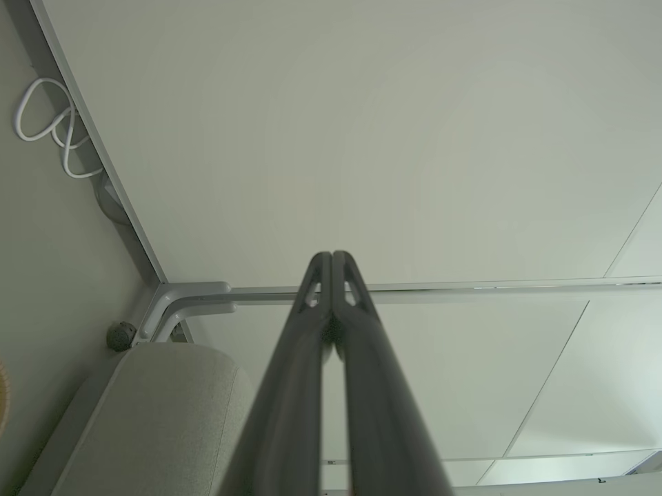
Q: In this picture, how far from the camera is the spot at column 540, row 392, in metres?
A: Estimated at 1.214 metres.
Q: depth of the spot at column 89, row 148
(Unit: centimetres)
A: It's 73.6 centimetres away.
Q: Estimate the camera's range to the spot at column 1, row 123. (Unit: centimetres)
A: The depth is 53.8 centimetres.
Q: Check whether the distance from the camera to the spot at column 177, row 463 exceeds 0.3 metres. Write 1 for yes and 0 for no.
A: 1
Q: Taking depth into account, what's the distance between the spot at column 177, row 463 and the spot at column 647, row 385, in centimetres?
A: 156.7 centimetres
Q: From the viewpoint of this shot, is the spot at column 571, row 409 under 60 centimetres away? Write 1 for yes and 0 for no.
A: 0
